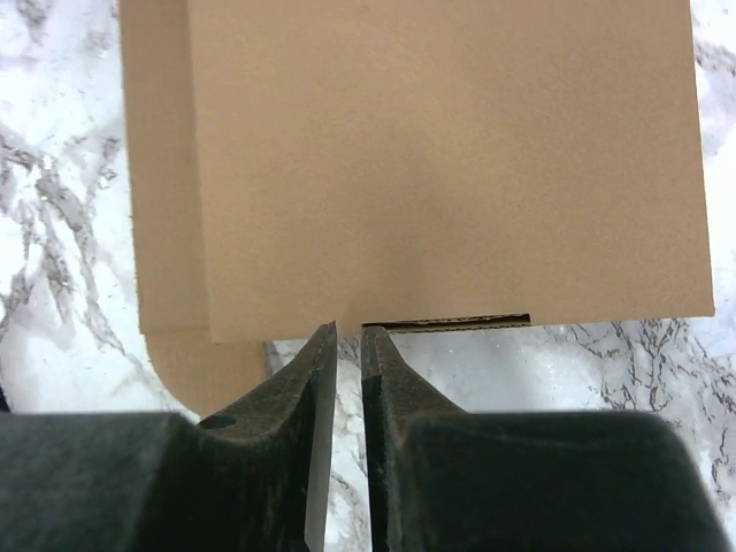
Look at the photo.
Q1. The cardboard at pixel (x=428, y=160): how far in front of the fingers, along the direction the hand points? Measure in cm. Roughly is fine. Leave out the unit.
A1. 6

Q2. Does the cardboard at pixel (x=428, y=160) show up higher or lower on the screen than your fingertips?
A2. higher

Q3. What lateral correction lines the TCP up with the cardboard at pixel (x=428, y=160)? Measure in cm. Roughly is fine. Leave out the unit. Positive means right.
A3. 3

